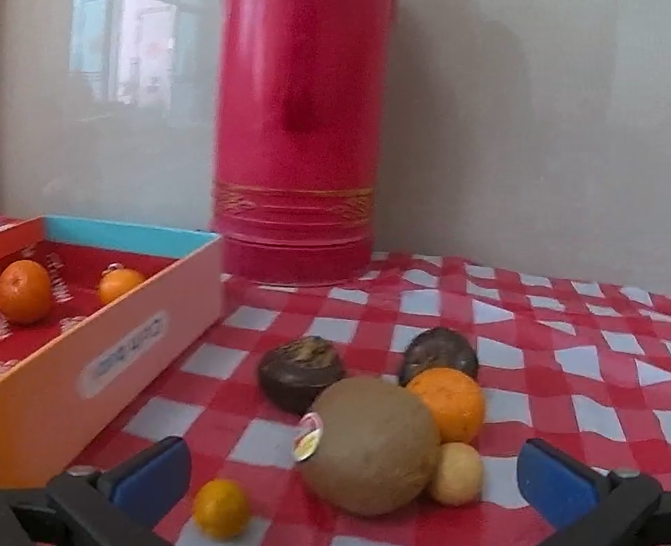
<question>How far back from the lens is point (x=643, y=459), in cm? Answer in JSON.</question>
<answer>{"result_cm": 20.9}</answer>
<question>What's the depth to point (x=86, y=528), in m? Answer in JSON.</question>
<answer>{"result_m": 0.065}</answer>
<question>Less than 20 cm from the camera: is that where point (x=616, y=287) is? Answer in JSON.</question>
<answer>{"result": false}</answer>
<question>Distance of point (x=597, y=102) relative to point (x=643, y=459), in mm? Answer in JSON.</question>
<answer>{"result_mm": 372}</answer>
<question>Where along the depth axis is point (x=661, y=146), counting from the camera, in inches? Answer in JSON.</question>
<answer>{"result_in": 17.4}</answer>
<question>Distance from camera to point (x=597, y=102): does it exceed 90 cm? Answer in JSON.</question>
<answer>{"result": false}</answer>
